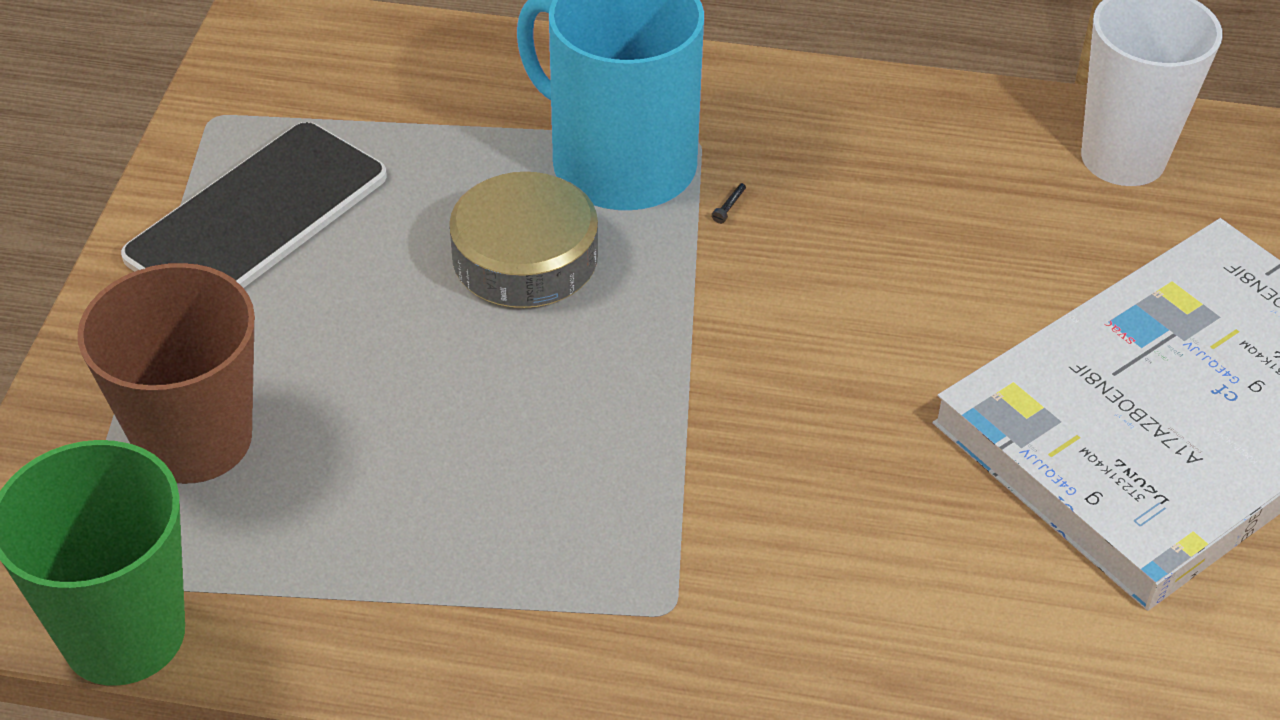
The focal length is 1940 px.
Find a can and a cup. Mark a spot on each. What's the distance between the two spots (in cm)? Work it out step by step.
Can: at (524, 239), depth ≈ 109.8 cm
Cup: at (1141, 91), depth ≈ 112.4 cm
Gap in the image plane ≈ 36.6 cm
Depth gap = 112.4 − 109.8 = 2.6 cm
Total distance = √(gap in the image plane² + depth gap²) = √(36.6² + 2.6²) = 36.7 cm
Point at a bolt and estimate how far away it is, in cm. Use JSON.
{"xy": [722, 211], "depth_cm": 115.4}
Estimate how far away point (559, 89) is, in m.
1.13
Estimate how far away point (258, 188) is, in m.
1.16
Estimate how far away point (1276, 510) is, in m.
1.01
